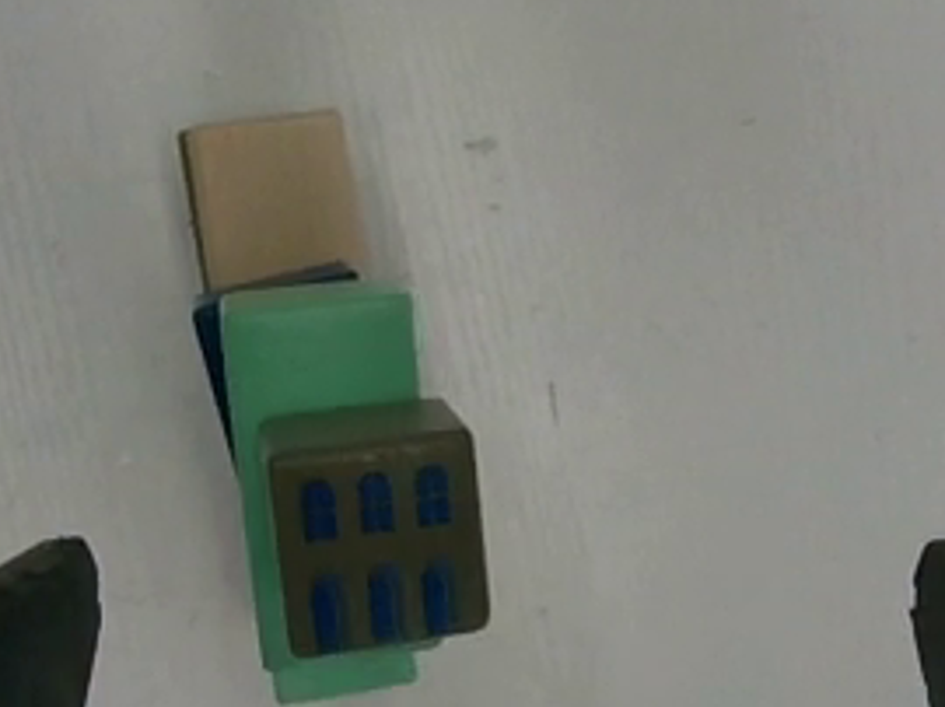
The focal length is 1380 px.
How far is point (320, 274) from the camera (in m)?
0.261
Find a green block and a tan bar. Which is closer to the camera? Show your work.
Green block: pixel (330, 351), depth ≈ 21.4 cm
Tan bar: pixel (271, 187), depth ≈ 26.4 cm
Depths: 21.4 < 26.4
Answer: green block
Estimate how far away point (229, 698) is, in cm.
31.9
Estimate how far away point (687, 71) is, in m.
0.321
